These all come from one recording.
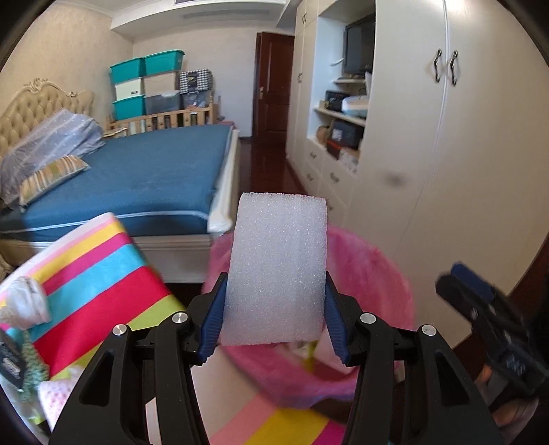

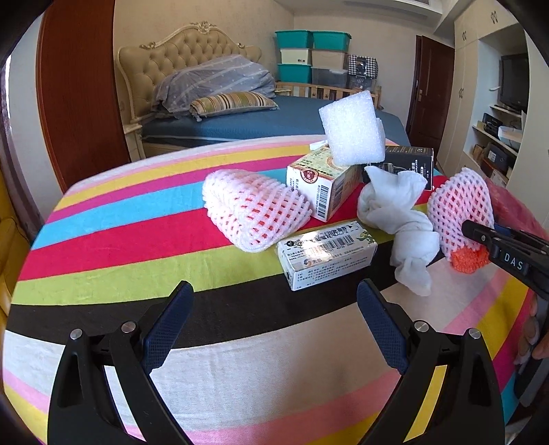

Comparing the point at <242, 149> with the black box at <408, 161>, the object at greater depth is the point at <242, 149>.
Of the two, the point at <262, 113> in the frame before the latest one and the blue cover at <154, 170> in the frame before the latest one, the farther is the point at <262, 113> in the frame before the latest one.
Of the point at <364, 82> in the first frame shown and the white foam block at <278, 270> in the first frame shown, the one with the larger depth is the point at <364, 82> in the first frame shown.
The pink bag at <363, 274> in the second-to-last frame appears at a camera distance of 28.2 cm.
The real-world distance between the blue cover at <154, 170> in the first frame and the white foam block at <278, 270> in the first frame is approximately 96.7 cm.
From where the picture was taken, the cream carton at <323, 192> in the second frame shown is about 19.3 cm away.
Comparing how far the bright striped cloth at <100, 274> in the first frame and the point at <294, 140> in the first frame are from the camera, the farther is the point at <294, 140> in the first frame.
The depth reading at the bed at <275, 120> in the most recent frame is 105.5 cm.
